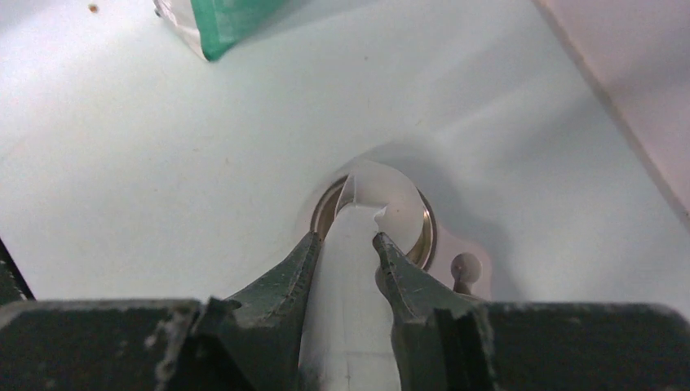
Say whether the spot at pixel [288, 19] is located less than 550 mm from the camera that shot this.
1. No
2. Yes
2

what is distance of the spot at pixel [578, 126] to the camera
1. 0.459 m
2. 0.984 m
1

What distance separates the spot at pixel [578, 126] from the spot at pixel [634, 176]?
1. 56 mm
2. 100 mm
2

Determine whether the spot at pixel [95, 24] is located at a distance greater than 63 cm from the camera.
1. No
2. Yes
1

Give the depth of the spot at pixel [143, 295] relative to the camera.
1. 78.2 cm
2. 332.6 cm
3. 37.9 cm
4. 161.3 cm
3

